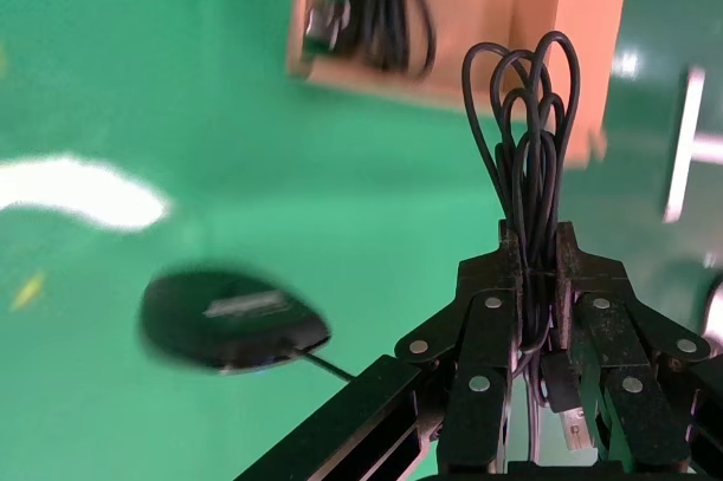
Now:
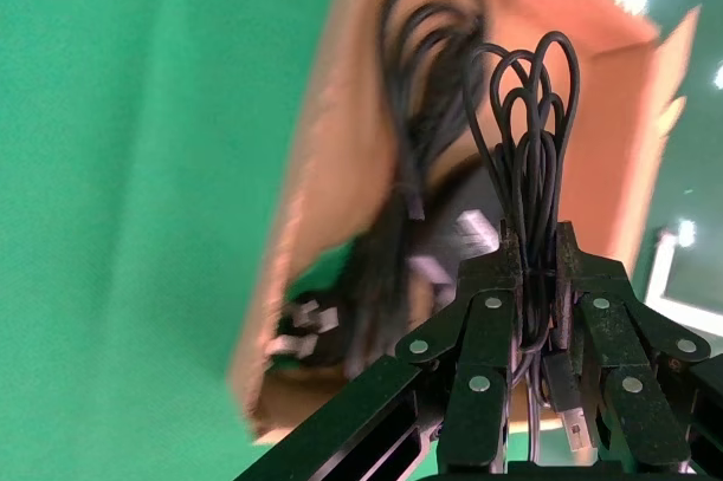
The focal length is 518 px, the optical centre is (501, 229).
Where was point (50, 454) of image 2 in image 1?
[207, 128]
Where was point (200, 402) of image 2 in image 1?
[289, 102]
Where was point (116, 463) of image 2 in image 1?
[247, 139]
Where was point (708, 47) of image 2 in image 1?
out of view
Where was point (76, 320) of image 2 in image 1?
[197, 37]
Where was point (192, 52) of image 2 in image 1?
out of view
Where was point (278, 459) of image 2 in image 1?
on the gripper
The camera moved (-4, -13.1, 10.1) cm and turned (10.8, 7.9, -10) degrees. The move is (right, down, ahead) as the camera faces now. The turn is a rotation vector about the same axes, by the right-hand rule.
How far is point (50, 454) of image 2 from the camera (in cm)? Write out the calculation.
Same point in image 1: (207, 128)
Lens distortion: small
With the camera's turn undone = (207, 128) rotated by (-10.8, -7.9, 10) degrees = (131, 163)
Parallax in y = 163 - 454 = -291 px
Pixels from centre = 163 - 229 = -66 px
Depth = (focal length * move down - pixels from centre * move ahead) / parallax = (518 * (-13.1) - (-66) * 10.1) / (-291) = (-6785.8 - (-666.6)) / (-291) = -6119.2 / (-291) = 21.0 cm
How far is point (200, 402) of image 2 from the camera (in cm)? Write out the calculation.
Same point in image 1: (289, 102)
Lens distortion: small
With the camera's turn undone = (289, 102) rotated by (-10.8, -7.9, 10) degrees = (228, 155)
Parallax in y = 155 - 402 = -247 px
Pixels from centre = 155 - 229 = -74 px
Depth = (focal length * move down - pixels from centre * move ahead) / parallax = (518 * (-13.1) - (-74) * 10.1) / (-247) = (-6785.8 - (-747.4)) / (-247) = -6038.4 / (-247) = 24.4 cm
